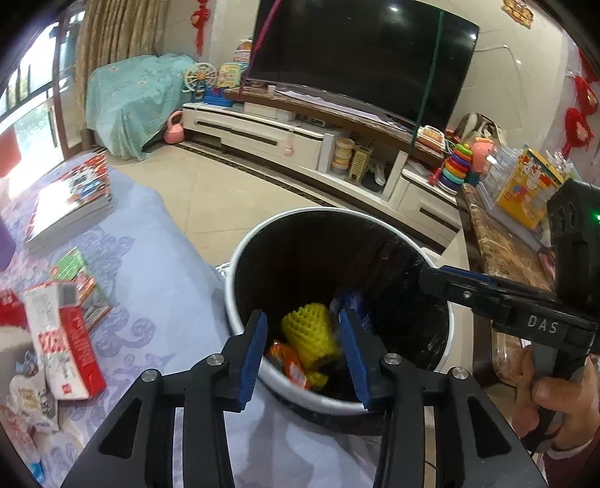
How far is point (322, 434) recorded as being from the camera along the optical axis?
0.125m

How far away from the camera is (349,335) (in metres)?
0.097

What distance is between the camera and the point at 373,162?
1.142m

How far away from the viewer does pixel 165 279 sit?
7.10 inches

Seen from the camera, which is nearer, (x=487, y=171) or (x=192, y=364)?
(x=192, y=364)

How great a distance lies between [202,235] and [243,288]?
0.764 m

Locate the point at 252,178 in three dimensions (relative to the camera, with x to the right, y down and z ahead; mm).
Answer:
(-265, -403, 1186)

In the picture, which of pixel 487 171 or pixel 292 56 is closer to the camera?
pixel 487 171

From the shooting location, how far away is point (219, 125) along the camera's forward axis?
3.881 feet

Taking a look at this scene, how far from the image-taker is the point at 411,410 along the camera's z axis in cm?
5.0

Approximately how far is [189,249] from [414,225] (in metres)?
1.055

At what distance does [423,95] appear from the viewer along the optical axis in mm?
792

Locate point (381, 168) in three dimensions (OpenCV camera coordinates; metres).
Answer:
(0.416, -0.452, 1.122)

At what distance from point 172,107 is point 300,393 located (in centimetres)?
177.0

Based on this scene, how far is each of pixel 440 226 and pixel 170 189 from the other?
136.3cm

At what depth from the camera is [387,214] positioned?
1077mm

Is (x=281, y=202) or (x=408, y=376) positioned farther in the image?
(x=281, y=202)
